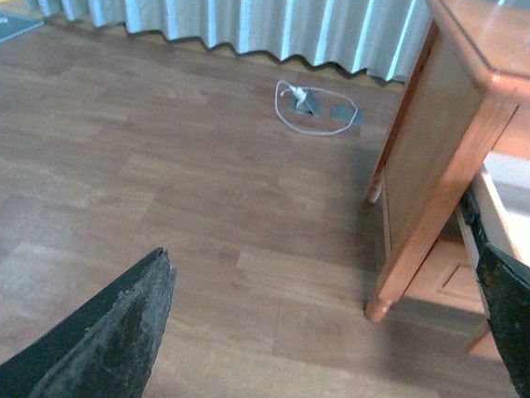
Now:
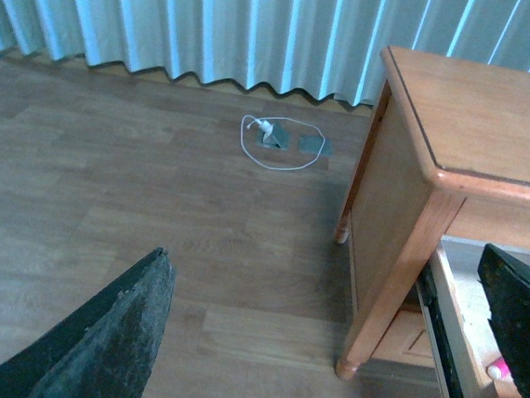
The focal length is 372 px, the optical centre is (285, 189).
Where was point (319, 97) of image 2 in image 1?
[352, 70]
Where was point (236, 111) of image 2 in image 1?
[270, 80]
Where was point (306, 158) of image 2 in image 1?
[338, 125]
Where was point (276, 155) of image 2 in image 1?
[309, 121]
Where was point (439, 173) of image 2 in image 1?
[492, 77]
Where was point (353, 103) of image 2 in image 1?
[386, 78]
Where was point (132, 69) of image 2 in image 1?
[170, 37]
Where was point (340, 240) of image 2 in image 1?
[372, 198]
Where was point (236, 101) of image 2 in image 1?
[270, 72]
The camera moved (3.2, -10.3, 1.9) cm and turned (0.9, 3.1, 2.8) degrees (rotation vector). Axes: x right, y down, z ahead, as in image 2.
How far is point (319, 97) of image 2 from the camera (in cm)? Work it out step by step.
Same point in image 1: (352, 70)
Lens distortion: small
With the camera's turn undone = (352, 70) rotated by (-0.9, -3.1, -2.8) degrees = (325, 75)
Shift in y = 75 - 97 = -22 px
Pixels from centre = 75 - 189 = -114 px
Depth = (focal length · move down - pixels from centre · move ahead) / shift = (372 · (-10.3) - (-114) · 1.9) / (-22) = (-3831.6 - (-216.6)) / (-22) = -3615 / (-22) = 164.3 cm
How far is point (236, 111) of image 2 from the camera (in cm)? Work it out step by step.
Same point in image 1: (270, 80)
Lens distortion: small
With the camera's turn undone = (270, 80) rotated by (-0.9, -3.1, -2.8) degrees = (245, 87)
Shift in y = 87 - 111 = -24 px
Pixels from centre = 87 - 189 = -102 px
Depth = (focal length · move down - pixels from centre · move ahead) / shift = (372 · (-10.3) - (-102) · 1.9) / (-24) = (-3831.6 - (-193.8)) / (-24) = -3637.8 / (-24) = 151.6 cm
